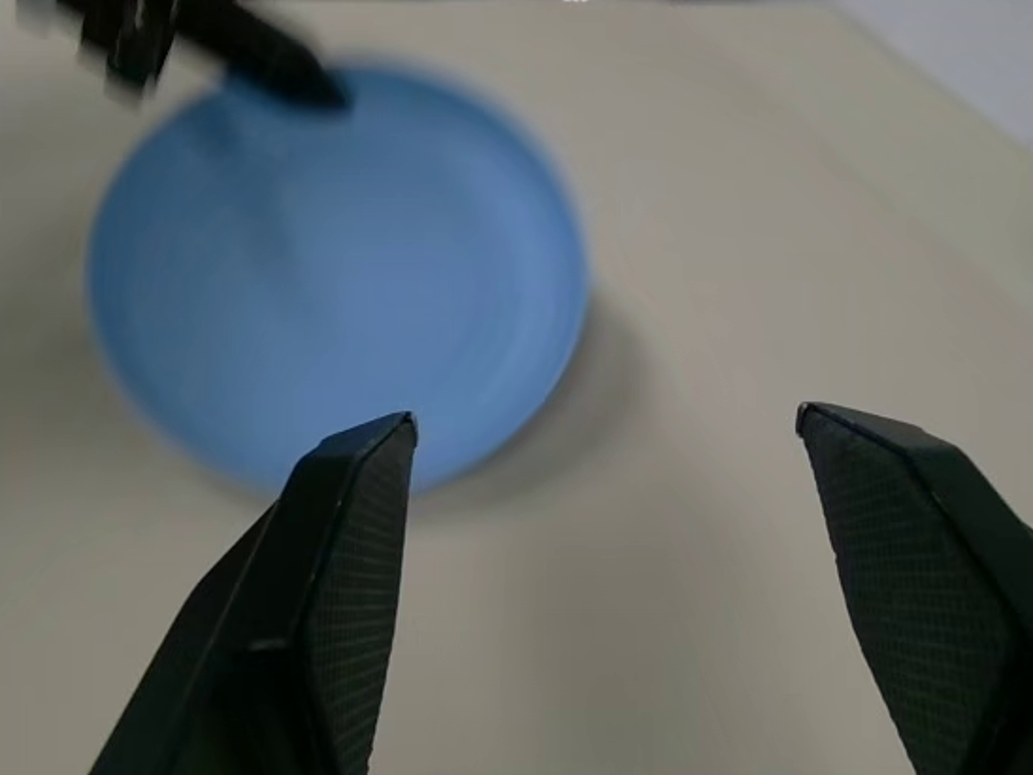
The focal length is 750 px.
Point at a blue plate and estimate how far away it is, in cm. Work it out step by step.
Pixel: (338, 268)
Edge pixels: (87, 277), (589, 277)
Apparent size = 589 - 87 = 502 px
Real size ≈ 18.4 cm
Distance = focal length * real size / apparent size = 750 * 18.4 / 502 = 27.5 cm
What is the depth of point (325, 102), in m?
0.29
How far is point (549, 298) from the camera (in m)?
0.30
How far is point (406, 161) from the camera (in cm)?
31.2
